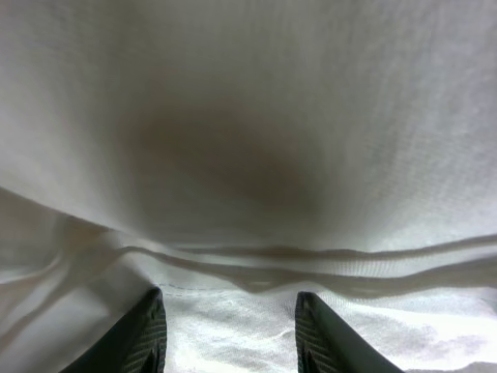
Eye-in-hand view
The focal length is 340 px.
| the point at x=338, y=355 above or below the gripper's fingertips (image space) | below |
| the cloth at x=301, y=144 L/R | right |
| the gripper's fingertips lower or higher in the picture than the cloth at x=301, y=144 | lower |
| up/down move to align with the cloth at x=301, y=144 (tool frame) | 4.6 centimetres up |
